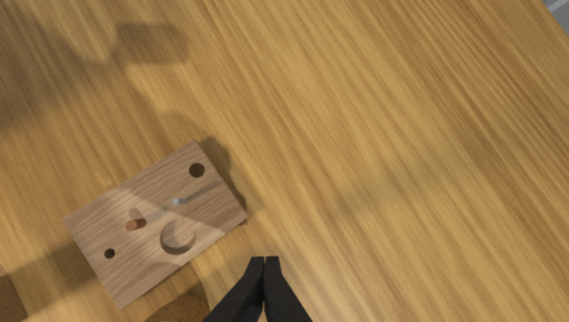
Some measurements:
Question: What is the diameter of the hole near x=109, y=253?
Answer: 8mm

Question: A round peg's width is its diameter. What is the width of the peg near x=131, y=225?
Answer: 8mm

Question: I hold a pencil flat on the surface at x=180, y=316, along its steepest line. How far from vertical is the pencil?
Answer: 2 degrees

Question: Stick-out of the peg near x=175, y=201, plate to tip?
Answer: 23mm

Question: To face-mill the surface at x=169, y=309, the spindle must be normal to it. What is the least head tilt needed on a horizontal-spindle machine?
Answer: 6 degrees

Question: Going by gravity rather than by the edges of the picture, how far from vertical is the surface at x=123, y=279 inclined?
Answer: 90 degrees

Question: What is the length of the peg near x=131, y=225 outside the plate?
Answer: 15mm

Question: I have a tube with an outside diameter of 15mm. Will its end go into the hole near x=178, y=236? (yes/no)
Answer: yes

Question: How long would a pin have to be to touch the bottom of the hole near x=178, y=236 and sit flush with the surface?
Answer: 8mm

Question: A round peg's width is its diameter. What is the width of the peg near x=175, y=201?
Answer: 4mm

